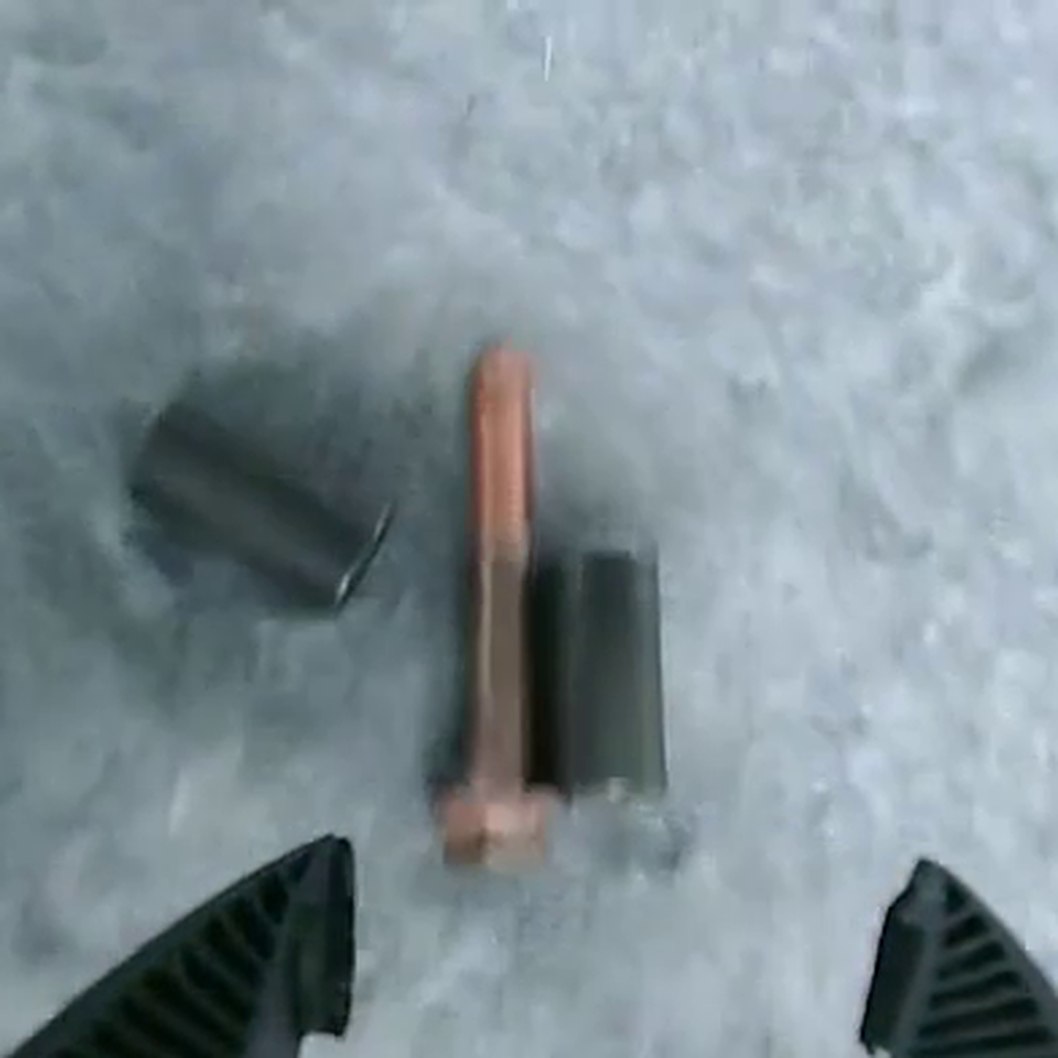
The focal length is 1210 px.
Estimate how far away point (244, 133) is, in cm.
19.0
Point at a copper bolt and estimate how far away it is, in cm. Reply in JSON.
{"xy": [489, 816], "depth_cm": 16.8}
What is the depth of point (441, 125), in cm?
19.6
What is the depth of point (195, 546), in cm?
17.8
